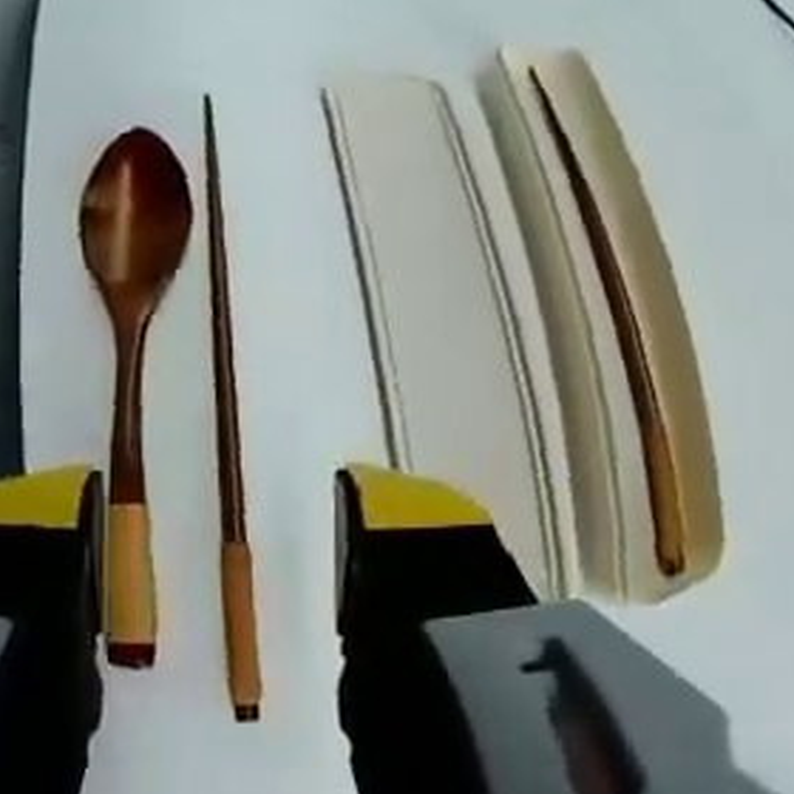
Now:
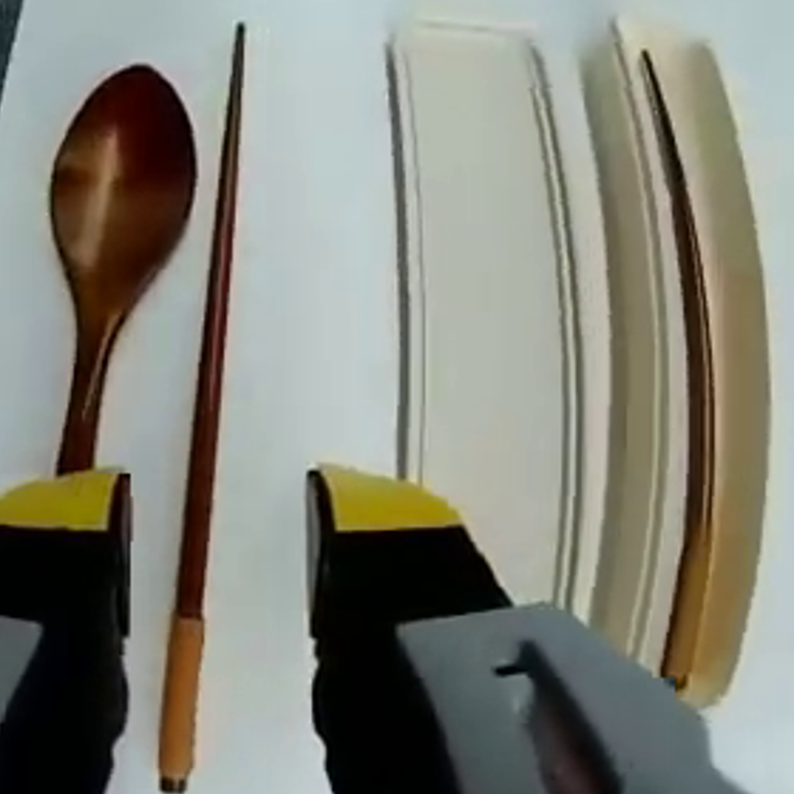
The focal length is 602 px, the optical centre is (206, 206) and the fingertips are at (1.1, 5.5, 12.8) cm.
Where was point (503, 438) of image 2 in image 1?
[467, 404]
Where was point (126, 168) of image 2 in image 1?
[137, 205]
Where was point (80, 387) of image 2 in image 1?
[124, 375]
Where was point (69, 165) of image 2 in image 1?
[92, 206]
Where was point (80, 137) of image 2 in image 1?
[99, 184]
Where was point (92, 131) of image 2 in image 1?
[107, 179]
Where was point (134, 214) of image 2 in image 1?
[147, 240]
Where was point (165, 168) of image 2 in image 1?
[167, 205]
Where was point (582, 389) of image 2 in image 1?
[528, 366]
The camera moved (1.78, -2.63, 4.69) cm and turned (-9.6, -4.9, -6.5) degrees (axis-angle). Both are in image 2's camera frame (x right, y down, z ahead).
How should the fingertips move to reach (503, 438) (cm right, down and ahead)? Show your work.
Match in image 1: (467, 404)
Lens distortion: too large to triangulate
Depth ≈ 14.3 cm
Right of the camera ≈ 8.2 cm
Down from the camera ≈ 6.4 cm
From the fingertips = (right, down, depth) − fingertips = (8.2, 6.4, 14.3) − (1.1, 5.5, 12.8) = (7.1, 0.9, 1.5) cm
If I closed now, would that point be between the fingertips? no
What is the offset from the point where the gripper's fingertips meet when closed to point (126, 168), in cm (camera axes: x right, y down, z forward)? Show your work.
Match in image 1: (137, 205)
Lens distortion: small
Without the rotation = (137, 205) rotated by (9.6, 4.9, 6.5) degrees = (194, 99)
Disparity in y = 99 − 168 = -69 px
Pixels from centre = 99 − 206 = -107 px
Depth = (focal length × move down − pixels from centre × move ahead) / disparity = (602 × (-2.63) − (-107) × 4.69) / (-69) = (-1583.26 − (-501.83)) / (-69) = -1081.43 / (-69) = 15.7 cm
Right of the camera = (x − centre x) × depth / focal length = (126 − 206) × 15.7 / 602 = -2.1 cm
Down from the camera = (y − centre y) × depth / focal length = (168 − 206) × 15.7 / 602 = -1.0 cm
From the fingertips = (right, down, depth) − fingertips = (-2.1, -1.0, 15.7) − (1.1, 5.5, 12.8) = (-3.2, -6.5, 2.9) cm
If I closed now, would that point be between the fingertips? no
